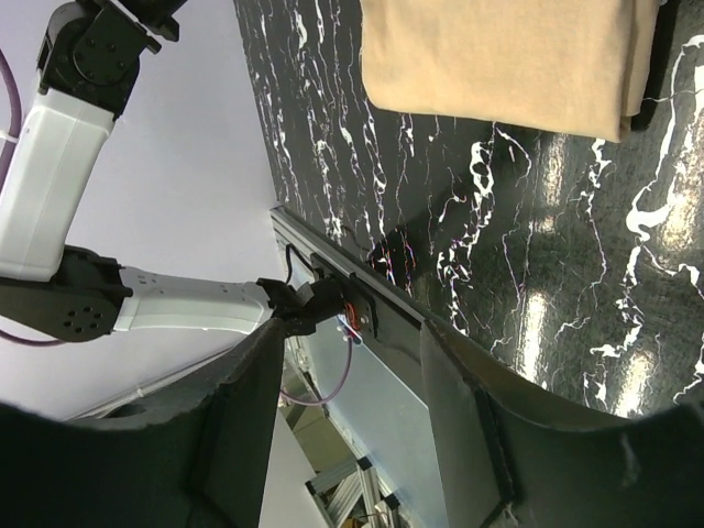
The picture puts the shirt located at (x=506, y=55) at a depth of 10.3 inches.
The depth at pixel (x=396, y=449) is 29.6 inches.
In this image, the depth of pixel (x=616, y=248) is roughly 10.4 inches.
